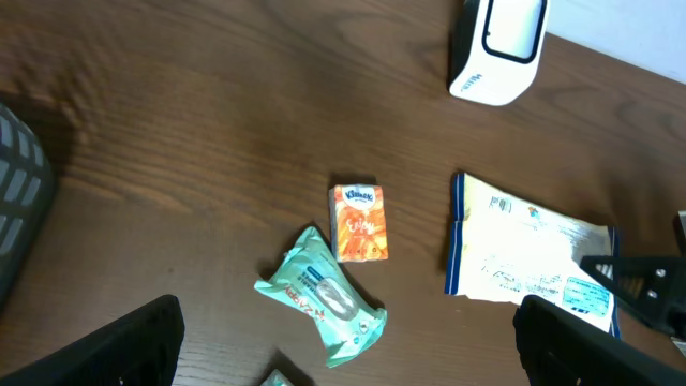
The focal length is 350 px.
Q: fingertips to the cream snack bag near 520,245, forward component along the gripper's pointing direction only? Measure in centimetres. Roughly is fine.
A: 24 cm
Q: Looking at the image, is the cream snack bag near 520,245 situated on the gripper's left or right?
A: right
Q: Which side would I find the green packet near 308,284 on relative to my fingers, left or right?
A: left
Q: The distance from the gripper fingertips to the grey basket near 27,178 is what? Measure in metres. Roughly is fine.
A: 0.27 m
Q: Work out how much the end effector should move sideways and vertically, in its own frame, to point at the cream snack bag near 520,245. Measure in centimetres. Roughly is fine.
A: 19 cm to the right, 14 cm down
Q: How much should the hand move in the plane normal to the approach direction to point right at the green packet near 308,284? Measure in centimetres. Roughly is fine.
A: 3 cm to the left, 14 cm down
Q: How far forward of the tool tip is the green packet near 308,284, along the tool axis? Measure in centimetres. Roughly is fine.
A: 17 cm
